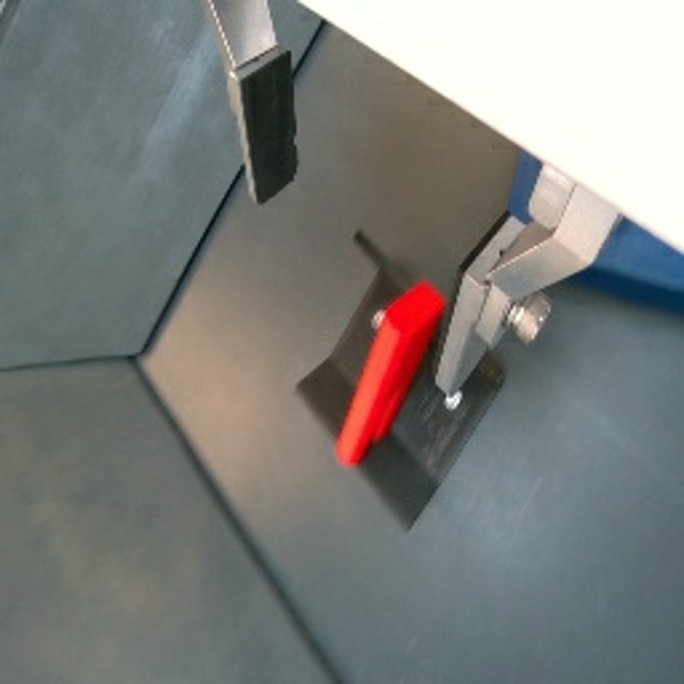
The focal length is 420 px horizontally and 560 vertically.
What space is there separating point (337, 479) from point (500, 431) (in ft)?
0.442

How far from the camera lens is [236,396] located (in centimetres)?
40.0

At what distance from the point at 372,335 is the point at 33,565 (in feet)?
1.024

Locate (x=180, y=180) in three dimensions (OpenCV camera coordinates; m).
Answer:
(-0.150, -0.118, 0.404)

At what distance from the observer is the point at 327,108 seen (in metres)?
0.391

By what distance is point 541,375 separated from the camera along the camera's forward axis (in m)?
0.305

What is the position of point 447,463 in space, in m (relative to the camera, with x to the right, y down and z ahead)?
(0.086, 0.070, 0.317)

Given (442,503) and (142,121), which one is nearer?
(442,503)

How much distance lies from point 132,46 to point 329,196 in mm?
201

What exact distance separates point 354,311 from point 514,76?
303 mm

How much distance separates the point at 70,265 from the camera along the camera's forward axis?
0.406 metres

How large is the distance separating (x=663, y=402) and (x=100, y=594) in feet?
1.418

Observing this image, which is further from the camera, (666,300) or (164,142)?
(164,142)

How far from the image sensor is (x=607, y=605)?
0.278 m

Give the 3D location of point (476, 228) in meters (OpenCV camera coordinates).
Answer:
(0.113, -0.068, 0.331)

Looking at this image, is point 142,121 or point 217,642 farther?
point 142,121

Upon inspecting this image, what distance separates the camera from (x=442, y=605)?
316 mm

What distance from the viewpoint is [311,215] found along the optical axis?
38.7 centimetres

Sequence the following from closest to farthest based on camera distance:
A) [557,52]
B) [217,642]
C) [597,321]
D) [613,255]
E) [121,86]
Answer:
[557,52]
[613,255]
[597,321]
[217,642]
[121,86]

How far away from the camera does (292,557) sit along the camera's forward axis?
14.35 inches

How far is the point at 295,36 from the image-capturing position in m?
0.393

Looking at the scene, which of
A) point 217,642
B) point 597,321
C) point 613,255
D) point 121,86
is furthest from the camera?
point 121,86

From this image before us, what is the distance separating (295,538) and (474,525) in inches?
5.96
